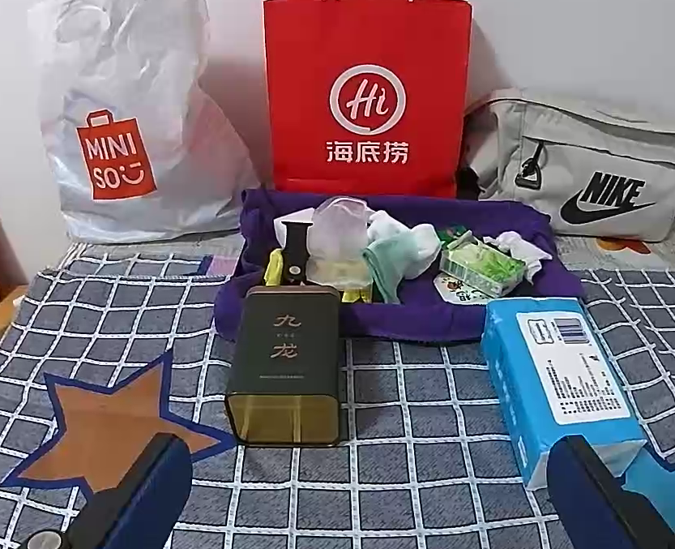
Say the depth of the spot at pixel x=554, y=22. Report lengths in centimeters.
roughly 58.0 cm
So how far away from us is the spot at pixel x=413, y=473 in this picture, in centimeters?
roughly 33.9 cm
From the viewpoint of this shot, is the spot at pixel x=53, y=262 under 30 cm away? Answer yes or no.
no
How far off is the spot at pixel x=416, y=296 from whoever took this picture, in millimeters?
roughly 495 mm
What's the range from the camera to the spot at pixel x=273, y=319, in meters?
roughly 0.383 m
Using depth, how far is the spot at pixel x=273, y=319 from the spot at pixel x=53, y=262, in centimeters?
roughly 63.2 cm
